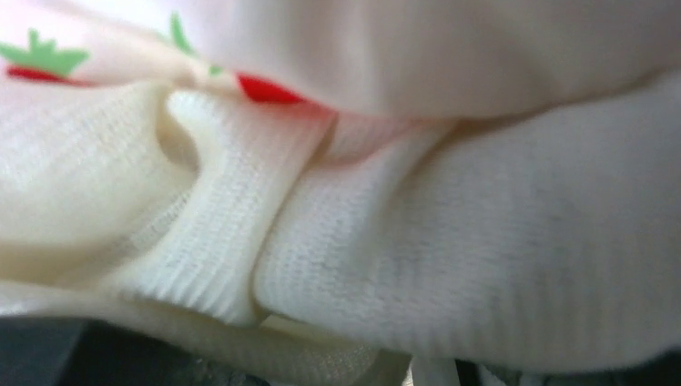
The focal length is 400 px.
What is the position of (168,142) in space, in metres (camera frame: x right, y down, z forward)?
(-0.029, -0.009, 0.069)

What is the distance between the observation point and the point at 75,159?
0.216 feet

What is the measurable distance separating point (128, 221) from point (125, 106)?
2.0 cm

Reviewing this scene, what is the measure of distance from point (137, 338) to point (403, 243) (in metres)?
0.034

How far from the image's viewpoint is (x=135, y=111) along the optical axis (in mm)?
68

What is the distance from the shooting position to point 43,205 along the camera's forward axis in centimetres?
6.5

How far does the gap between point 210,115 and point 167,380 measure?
4.1cm

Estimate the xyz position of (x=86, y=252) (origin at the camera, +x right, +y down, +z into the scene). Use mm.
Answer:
(-41, 10, 65)

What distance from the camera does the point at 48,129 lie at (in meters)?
0.067

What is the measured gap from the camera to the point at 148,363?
4.2cm

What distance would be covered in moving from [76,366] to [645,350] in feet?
0.152

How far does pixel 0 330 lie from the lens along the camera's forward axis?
1.37 inches

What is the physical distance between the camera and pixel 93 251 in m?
0.065

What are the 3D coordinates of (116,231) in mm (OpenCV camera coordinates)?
(-37, 6, 65)

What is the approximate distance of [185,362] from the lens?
0.158ft

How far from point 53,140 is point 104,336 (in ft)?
0.150

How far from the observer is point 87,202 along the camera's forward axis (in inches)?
2.57
